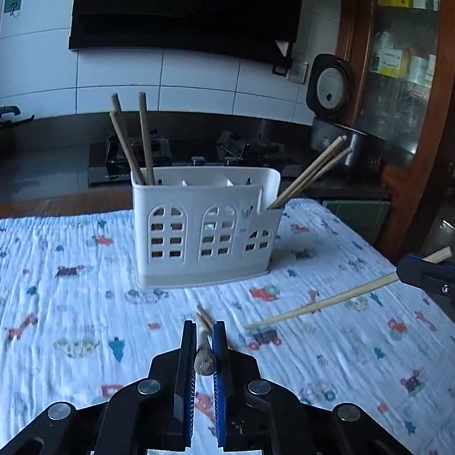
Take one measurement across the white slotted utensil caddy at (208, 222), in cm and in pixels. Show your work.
Actual span ≈ 15.8 cm
Opposite edges: (205, 166), (212, 283)
Span in pixels = √((212 - 205)² + (283 - 166)²) = 117 px
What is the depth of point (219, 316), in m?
0.347
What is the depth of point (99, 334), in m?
0.305
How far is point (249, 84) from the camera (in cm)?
110.7
